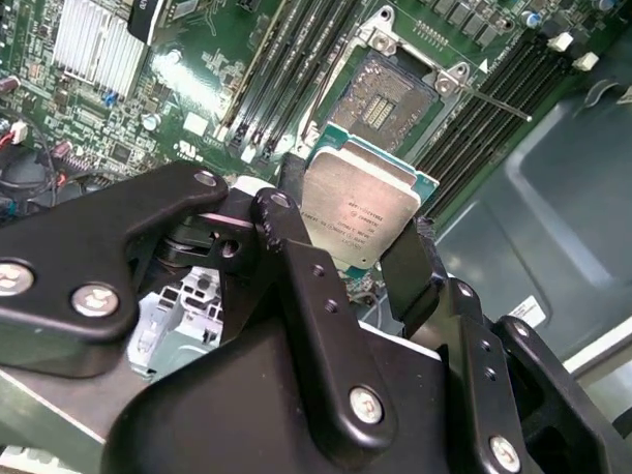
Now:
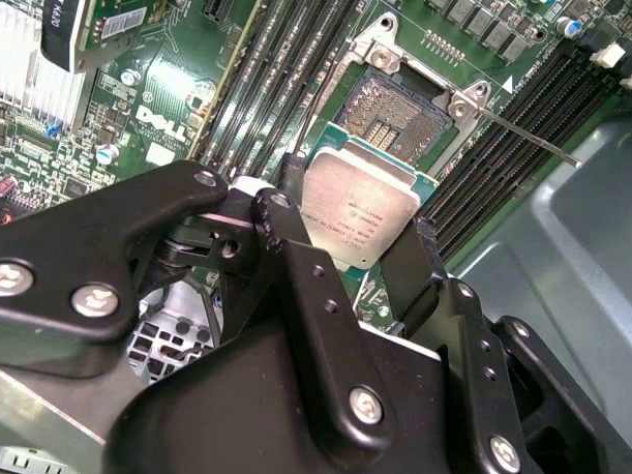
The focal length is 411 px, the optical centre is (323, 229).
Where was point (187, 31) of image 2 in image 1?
[224, 19]
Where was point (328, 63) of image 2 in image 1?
[338, 46]
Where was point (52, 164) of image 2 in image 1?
[103, 130]
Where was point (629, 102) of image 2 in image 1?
[582, 82]
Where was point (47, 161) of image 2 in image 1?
[99, 128]
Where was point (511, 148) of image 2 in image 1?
[487, 119]
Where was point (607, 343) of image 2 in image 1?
[556, 263]
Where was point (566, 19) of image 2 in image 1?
[528, 12]
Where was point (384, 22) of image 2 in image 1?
[383, 13]
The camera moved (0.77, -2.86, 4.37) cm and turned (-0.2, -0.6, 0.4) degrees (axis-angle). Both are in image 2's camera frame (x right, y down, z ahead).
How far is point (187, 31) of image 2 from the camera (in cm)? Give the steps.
Same point in image 1: (224, 19)
Lens distortion: small
Corrected for the turn = (224, 19) rotated by (0.2, 0.6, -0.4) degrees = (227, 18)
Parallax in x = 227 - 187 = 40 px
Pixels from centre = 227 - 323 = -96 px
Depth = (focal length · move right - pixels from centre · move ahead) / parallax = (411 · 0.77 - (-96) · 4.37) / 40 = (316.47 - (-419.52)) / 40 = 735.99 / 40 = 18.4 cm
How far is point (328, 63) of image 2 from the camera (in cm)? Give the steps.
Same point in image 1: (338, 46)
Lens distortion: small
Corrected for the turn = (338, 46) rotated by (0.2, 0.6, -0.4) degrees = (341, 44)
Parallax in y = 44 - 63 = -19 px
Pixels from centre = 44 - 229 = -185 px
Depth = (focal length · move down - pixels from centre · move ahead) / parallax = (411 · (-2.86) - (-185) · 4.37) / (-19) = (-1175.46 - (-808.45)) / (-19) = -367.01 / (-19) = 19.3 cm
